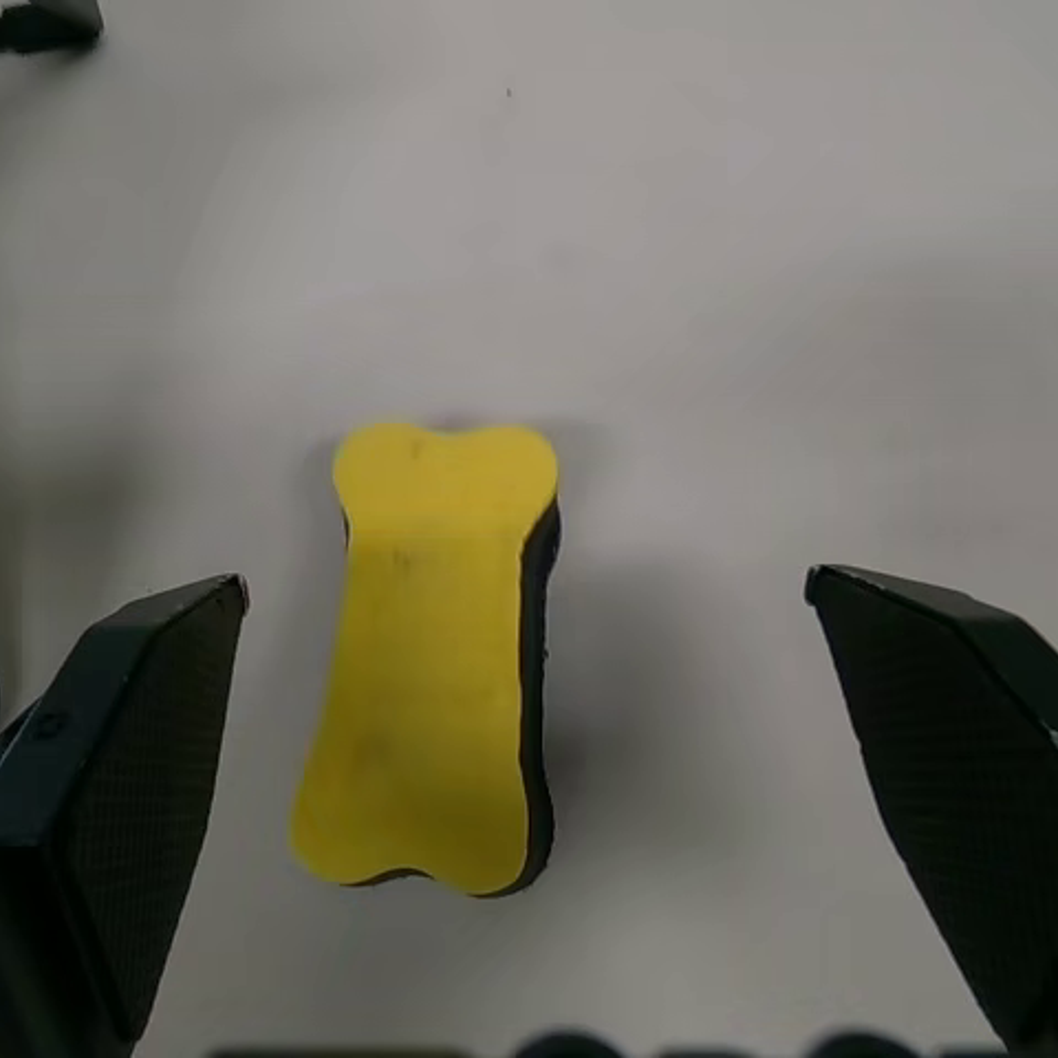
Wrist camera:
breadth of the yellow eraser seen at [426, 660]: 3 centimetres
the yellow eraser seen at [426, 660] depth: 13 centimetres
